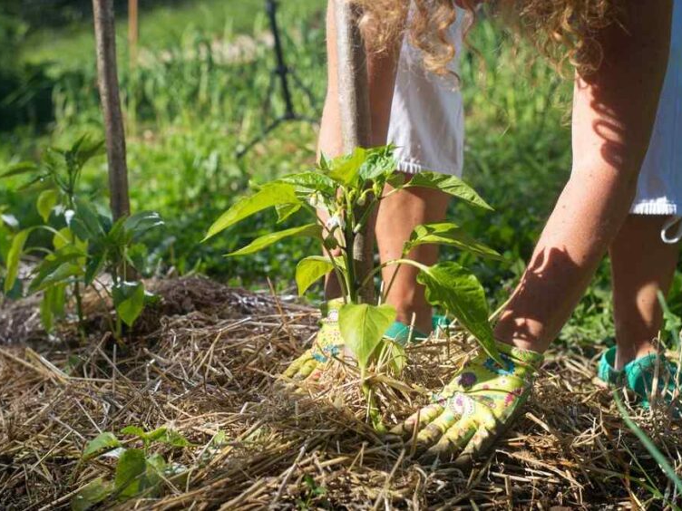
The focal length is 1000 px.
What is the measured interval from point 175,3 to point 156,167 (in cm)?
503

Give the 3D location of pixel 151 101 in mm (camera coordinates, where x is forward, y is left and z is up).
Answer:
(5314, 1009, 825)

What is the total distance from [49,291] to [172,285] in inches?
12.1

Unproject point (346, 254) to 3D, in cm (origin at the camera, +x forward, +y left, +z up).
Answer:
(169, -1, 0)

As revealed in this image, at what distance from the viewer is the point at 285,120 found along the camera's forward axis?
457cm

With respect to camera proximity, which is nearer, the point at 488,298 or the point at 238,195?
the point at 488,298

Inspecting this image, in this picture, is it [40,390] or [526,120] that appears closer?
[40,390]

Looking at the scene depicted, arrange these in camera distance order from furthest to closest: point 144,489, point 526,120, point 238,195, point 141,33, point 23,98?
point 141,33, point 23,98, point 526,120, point 238,195, point 144,489

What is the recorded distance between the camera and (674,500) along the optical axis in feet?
5.29

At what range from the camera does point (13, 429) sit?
74.3 inches

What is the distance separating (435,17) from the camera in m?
1.81

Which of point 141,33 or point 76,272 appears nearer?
point 76,272

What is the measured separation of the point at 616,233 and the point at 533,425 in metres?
0.38

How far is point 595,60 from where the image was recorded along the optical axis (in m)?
1.77

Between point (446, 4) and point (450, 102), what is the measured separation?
1.33 ft

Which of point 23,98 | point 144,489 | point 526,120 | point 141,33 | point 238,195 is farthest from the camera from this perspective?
point 141,33

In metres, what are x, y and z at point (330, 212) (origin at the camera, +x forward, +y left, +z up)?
(1.70, 0.02, 0.07)

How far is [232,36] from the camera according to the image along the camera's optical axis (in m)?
6.02

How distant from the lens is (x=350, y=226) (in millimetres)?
1672

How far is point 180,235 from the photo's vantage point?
329cm

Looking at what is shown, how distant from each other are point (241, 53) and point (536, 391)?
3.96m

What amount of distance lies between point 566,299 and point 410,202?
1.42 feet

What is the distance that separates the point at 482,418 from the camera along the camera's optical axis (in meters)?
1.63
